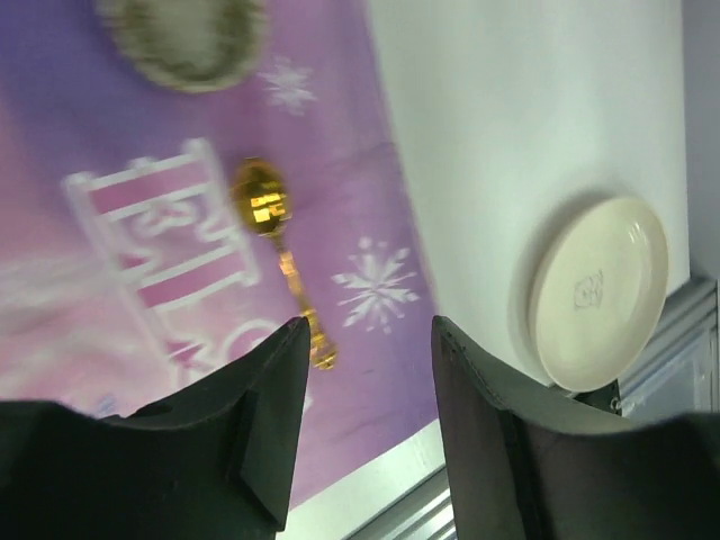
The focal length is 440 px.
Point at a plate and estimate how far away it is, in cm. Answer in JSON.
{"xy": [601, 280], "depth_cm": 45.6}
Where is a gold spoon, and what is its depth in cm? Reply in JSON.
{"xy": [261, 199], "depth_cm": 26.4}
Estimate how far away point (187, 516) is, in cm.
6.0
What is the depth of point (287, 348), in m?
0.11
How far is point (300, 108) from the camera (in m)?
0.28
